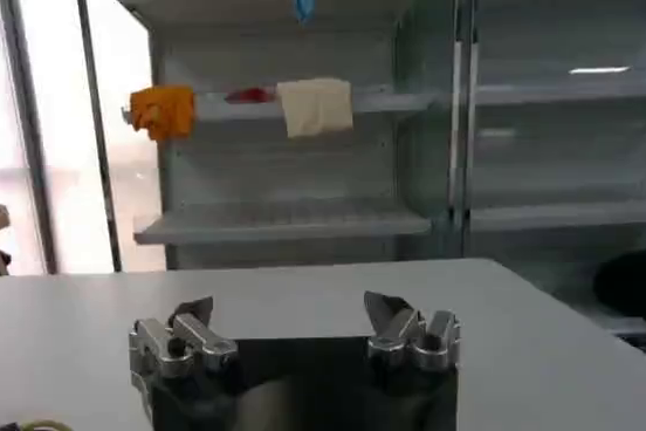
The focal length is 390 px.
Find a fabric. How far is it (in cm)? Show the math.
Location: (315, 98)
Opposite edges: (283, 110), (350, 103)
Apparent span = sqrt((350 - 283)^2 + (110 - 103)^2) = 67 px
True span ≈ 19.1 cm
Depth = focal length * true span / apparent span = 390 * 19.1 / 67 = 111.2 cm
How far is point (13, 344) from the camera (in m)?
0.420
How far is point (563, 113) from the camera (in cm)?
141.6
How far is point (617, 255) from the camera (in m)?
1.416
